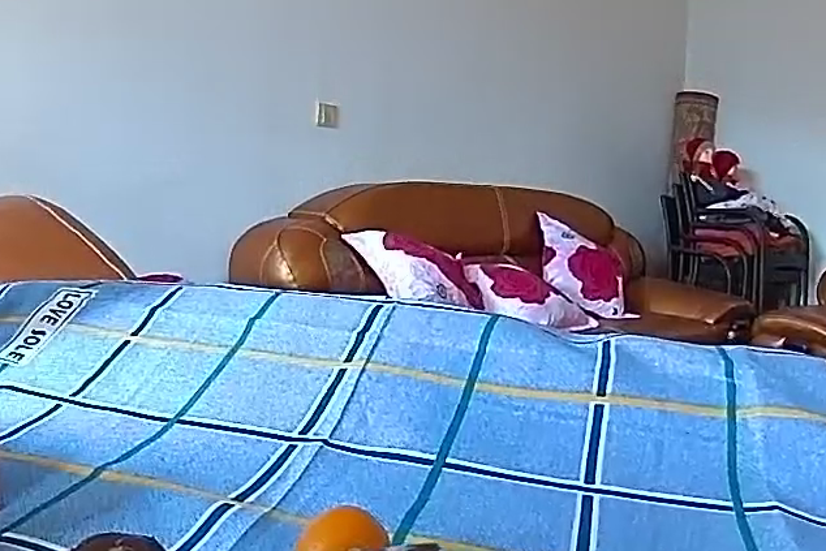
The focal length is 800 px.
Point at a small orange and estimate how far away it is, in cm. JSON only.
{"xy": [347, 526], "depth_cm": 28.7}
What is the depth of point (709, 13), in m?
4.022
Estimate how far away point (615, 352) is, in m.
0.474
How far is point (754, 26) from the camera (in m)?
3.810
